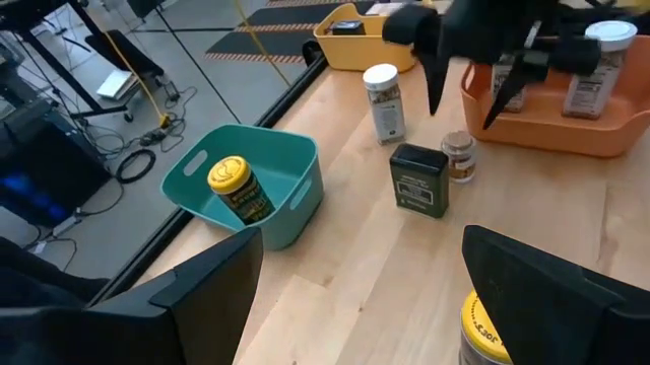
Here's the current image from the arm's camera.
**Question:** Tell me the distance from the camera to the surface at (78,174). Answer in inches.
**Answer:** About 82.8 in.

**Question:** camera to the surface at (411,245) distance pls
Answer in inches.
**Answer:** About 14.6 in.

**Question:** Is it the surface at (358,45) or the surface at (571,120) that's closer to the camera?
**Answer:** The surface at (571,120).

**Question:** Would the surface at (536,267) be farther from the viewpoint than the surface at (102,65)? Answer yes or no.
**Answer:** No.

